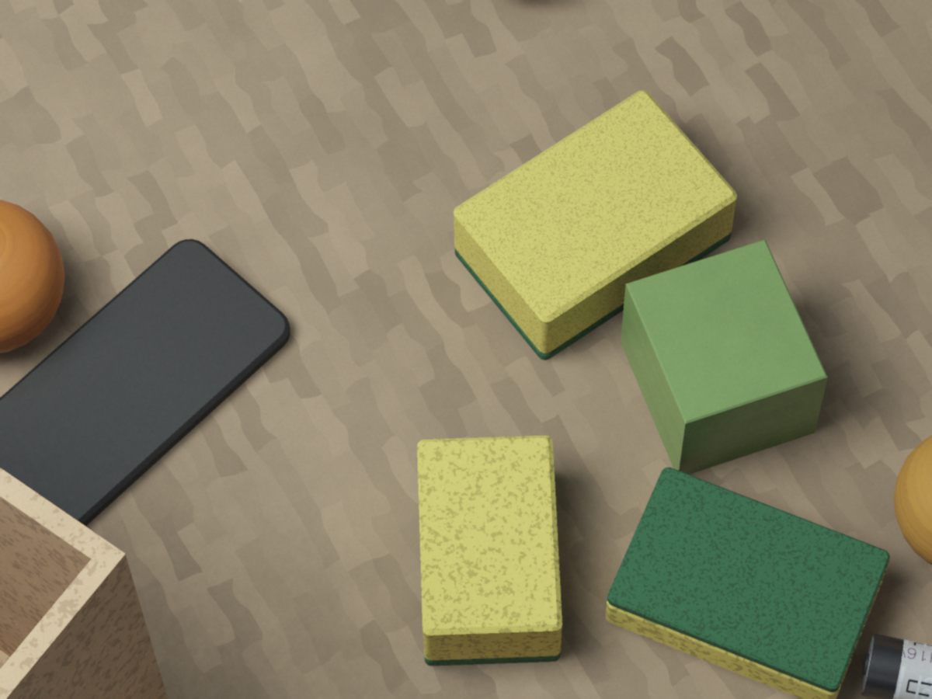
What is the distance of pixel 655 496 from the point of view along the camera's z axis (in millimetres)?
1230

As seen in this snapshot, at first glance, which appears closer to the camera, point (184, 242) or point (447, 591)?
point (447, 591)

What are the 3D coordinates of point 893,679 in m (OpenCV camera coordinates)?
(0.173, 0.134, 1.197)

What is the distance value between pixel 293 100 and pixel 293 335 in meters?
0.120

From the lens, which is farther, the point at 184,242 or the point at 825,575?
the point at 184,242

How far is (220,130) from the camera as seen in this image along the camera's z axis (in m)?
1.340

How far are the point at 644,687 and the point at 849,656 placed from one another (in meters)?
0.086

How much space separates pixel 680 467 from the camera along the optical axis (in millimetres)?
1252

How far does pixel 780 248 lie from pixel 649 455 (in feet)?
0.385

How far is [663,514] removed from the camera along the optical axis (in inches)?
48.27

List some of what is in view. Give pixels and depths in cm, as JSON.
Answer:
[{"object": "battery", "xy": [897, 669], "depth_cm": 119.6}]

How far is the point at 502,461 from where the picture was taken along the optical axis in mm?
1223

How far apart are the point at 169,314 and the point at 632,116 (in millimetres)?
220

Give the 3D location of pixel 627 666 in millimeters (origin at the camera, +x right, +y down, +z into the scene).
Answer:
(67, 131, 1225)

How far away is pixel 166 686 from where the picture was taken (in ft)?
4.011

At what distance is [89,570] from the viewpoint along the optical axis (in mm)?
1009

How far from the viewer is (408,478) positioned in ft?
4.143
